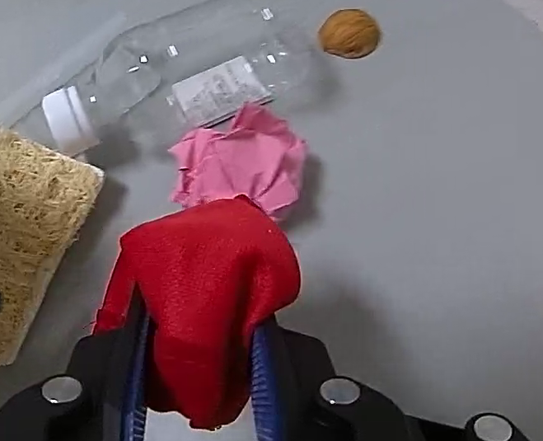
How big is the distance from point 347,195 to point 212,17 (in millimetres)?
105

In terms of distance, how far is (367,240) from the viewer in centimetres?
23.2

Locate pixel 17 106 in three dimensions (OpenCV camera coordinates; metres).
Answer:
(-0.147, -0.065, 0.264)

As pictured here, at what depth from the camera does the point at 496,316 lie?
8.49 inches

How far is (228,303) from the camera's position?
9.4cm

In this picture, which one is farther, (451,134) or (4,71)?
(4,71)

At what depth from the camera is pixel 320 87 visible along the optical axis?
10.60 inches

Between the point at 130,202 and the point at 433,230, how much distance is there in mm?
147

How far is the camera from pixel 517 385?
7.96 inches

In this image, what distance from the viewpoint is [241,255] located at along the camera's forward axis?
0.314ft

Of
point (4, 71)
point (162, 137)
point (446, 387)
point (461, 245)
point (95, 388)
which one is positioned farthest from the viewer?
point (4, 71)

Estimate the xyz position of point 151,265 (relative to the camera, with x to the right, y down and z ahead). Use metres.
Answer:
(-0.023, 0.009, 0.097)

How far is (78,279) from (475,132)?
216 millimetres

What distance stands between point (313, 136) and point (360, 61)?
0.060 metres

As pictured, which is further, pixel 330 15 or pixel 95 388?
pixel 330 15

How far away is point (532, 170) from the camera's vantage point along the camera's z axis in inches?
9.75

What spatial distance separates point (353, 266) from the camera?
22.7 centimetres

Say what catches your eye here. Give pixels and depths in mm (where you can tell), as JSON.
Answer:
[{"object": "red cloth", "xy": [208, 297], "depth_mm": 93}, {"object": "clear plastic bottle", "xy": [188, 74]}, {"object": "walnut", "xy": [348, 33], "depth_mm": 270}, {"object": "crumpled pink paper", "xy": [250, 165], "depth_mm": 207}, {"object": "grey worktop", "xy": [484, 297], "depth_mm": 220}]
